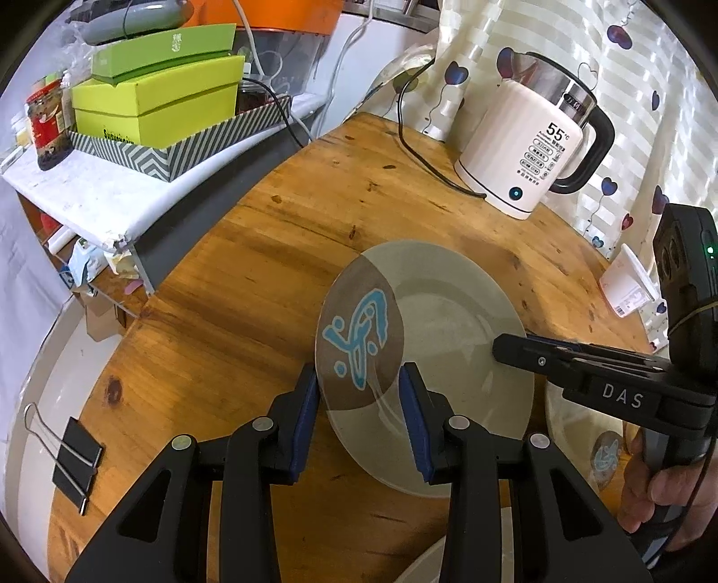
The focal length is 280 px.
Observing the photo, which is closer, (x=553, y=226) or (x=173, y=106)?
(x=173, y=106)

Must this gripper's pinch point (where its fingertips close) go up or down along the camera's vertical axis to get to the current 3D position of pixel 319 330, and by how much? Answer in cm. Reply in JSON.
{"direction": "up", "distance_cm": 2.2}

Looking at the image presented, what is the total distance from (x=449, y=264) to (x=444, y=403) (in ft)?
0.36

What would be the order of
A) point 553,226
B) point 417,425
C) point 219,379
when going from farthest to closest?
point 553,226, point 219,379, point 417,425

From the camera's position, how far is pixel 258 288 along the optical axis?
166 mm

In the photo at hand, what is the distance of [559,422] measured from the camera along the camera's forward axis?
0.15 meters

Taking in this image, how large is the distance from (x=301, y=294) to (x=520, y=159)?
0.32 m

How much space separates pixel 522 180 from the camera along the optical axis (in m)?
0.30

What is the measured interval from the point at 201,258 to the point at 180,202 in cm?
12.0

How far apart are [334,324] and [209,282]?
9.2 centimetres

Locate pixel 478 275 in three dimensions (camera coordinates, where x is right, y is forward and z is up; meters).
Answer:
(0.085, 0.180, 0.018)

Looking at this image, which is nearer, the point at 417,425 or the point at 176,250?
the point at 417,425

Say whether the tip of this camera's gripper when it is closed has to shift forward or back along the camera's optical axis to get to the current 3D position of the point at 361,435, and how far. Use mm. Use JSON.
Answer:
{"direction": "back", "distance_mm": 18}

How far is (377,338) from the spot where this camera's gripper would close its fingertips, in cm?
2.1

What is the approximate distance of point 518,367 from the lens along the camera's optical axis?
0.14 m

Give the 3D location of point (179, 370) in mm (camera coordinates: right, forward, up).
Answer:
(-96, 124, -38)

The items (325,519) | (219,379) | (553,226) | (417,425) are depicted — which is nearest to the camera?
(417,425)

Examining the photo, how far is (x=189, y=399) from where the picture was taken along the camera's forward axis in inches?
4.63

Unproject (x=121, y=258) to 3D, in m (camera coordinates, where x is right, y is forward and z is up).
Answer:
(-0.440, 0.372, 0.079)

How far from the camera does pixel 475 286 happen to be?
0.18 metres

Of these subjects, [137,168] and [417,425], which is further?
[137,168]

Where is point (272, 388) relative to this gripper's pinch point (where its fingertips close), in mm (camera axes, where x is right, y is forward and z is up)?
(-44, 5, -11)

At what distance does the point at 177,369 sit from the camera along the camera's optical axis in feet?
0.41

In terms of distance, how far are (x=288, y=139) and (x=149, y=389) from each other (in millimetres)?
414

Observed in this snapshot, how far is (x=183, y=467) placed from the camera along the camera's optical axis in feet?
0.17

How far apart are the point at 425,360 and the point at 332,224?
0.13 m

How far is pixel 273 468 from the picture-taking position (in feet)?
0.20
